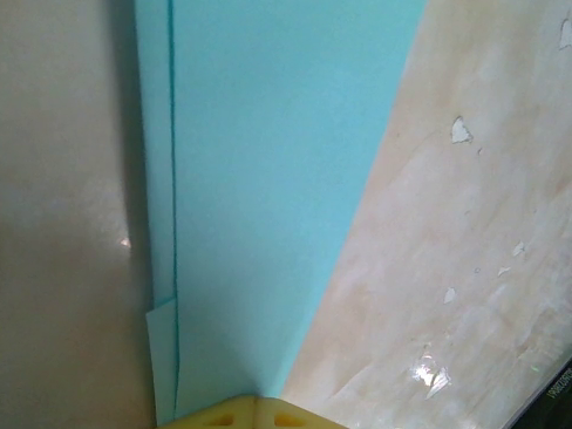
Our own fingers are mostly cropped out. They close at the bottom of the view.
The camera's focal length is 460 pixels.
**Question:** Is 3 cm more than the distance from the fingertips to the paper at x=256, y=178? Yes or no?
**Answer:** no

